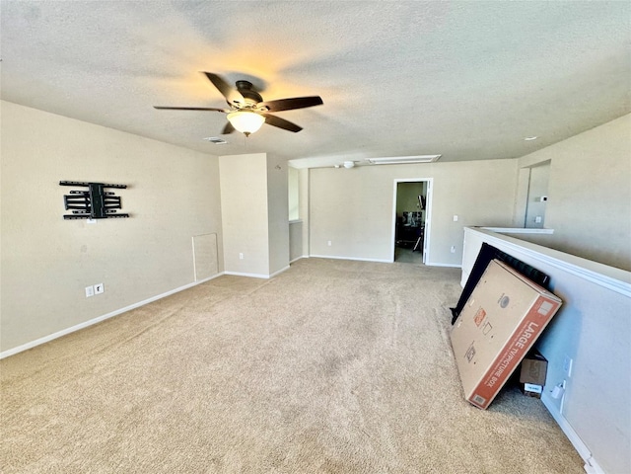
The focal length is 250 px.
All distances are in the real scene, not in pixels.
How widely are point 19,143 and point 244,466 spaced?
10.9 ft

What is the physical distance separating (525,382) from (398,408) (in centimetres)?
94

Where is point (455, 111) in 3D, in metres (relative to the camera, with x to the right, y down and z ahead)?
(1.39, -1.24, 2.44)

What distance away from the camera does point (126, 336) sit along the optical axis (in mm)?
2623

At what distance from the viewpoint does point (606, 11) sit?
120 centimetres

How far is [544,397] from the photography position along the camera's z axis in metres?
1.74

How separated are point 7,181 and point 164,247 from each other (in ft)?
5.57

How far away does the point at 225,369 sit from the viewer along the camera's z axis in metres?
2.09

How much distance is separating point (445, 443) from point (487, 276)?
5.34 feet

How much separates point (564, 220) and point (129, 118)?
553 cm

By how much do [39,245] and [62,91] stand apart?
151 centimetres

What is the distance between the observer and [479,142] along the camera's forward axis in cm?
366

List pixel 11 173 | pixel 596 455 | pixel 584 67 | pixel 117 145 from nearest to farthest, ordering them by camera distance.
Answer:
1. pixel 596 455
2. pixel 584 67
3. pixel 11 173
4. pixel 117 145

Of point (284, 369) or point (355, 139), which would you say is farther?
point (355, 139)

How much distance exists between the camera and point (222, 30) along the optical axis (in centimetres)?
132

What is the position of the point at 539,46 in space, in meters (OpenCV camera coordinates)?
(1.32, -1.12, 1.46)

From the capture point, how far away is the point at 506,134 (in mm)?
3262

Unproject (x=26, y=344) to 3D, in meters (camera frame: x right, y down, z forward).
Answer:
(-2.79, 1.03, 2.39)

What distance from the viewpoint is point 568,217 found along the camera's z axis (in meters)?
3.32

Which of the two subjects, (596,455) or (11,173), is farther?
(11,173)

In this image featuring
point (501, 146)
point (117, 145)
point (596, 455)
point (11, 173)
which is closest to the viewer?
point (596, 455)

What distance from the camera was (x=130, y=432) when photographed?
1.51 m

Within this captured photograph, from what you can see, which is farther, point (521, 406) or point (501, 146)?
point (501, 146)
